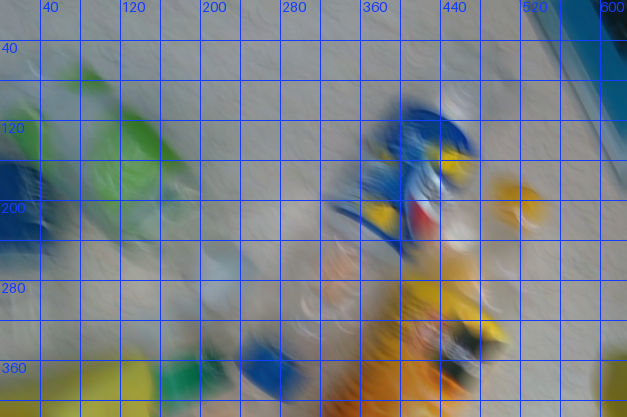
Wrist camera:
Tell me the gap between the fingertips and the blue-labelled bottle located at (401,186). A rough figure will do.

15cm

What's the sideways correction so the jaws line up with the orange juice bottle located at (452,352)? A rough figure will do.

Right 4cm

